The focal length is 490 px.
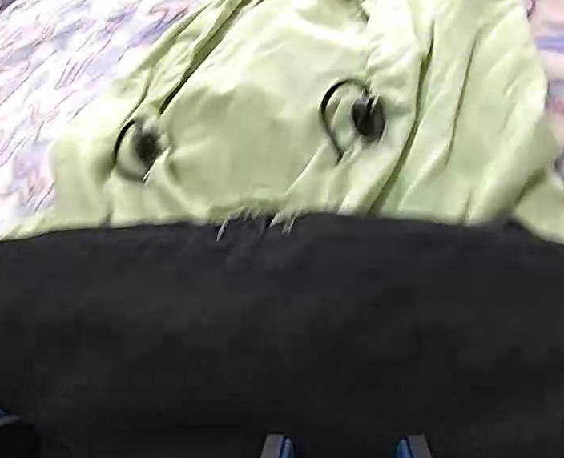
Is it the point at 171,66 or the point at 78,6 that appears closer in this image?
the point at 171,66

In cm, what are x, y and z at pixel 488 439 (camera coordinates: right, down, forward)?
(5.0, 5.1, 10.4)

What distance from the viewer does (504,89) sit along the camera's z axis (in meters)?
0.165

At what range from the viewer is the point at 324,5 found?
269 millimetres

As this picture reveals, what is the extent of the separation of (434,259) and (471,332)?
27 mm

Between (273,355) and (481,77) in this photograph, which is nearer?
(273,355)

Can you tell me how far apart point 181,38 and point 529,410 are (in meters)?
0.295

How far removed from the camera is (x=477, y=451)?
0.337ft

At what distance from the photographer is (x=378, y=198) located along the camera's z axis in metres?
0.164

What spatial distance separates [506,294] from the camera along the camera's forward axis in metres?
0.127

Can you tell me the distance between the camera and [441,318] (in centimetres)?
12.7

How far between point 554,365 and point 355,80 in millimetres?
136

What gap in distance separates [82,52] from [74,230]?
29.8 centimetres

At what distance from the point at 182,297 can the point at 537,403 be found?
112mm

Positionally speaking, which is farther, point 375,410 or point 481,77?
point 481,77

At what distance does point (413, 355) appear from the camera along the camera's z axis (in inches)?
4.85

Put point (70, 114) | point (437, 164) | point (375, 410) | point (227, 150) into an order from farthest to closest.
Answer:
point (70, 114) > point (227, 150) > point (437, 164) > point (375, 410)

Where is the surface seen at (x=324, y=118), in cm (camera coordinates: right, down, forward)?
(1.6, -4.6, 19.8)

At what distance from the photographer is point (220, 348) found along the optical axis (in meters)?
0.138

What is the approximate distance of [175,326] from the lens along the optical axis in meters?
0.149

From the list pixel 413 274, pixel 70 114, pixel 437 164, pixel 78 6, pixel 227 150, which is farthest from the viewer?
pixel 78 6

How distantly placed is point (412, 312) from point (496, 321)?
0.023m

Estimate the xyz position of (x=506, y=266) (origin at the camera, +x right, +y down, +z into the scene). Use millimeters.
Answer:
(65, 9, 133)
